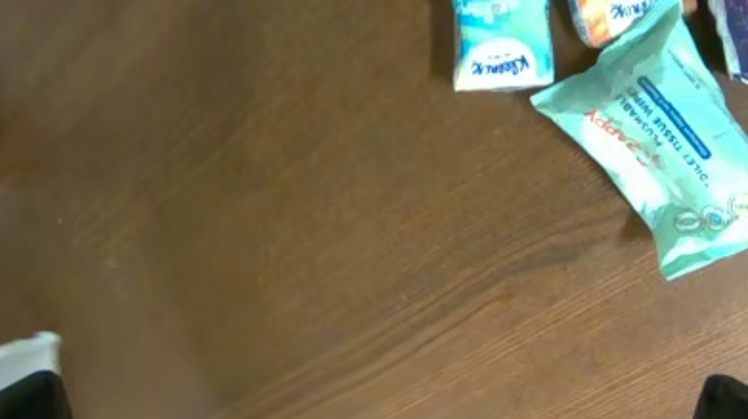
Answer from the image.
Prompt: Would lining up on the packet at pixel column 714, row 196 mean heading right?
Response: Yes

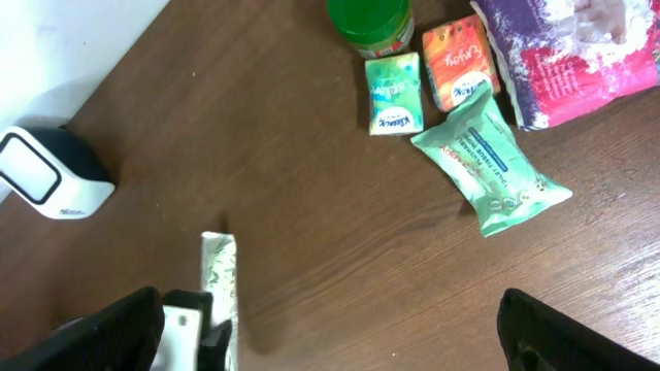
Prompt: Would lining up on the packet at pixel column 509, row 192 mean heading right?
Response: Yes

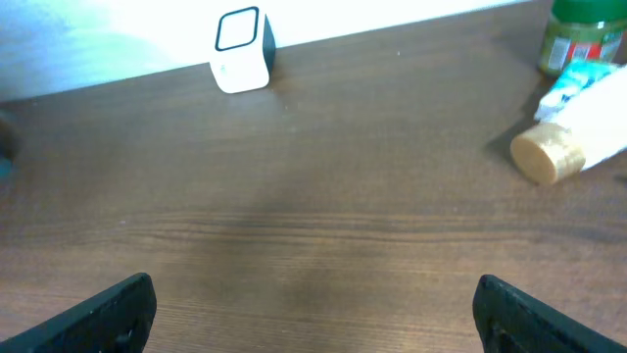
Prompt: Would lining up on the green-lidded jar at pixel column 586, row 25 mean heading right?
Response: Yes

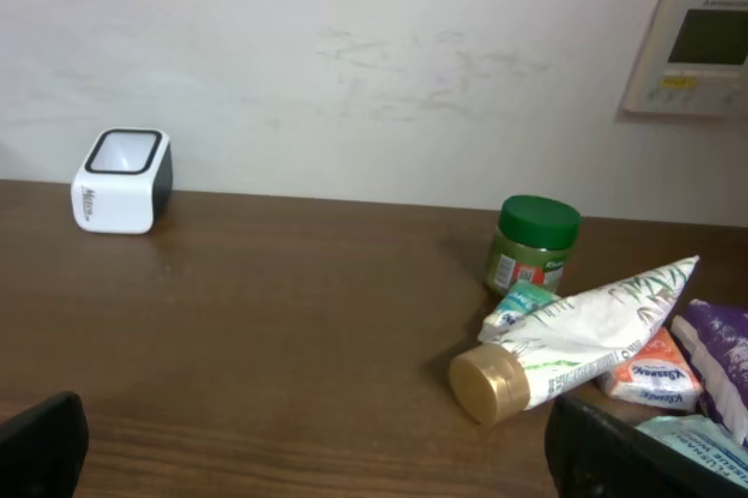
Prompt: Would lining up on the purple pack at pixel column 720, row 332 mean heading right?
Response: Yes

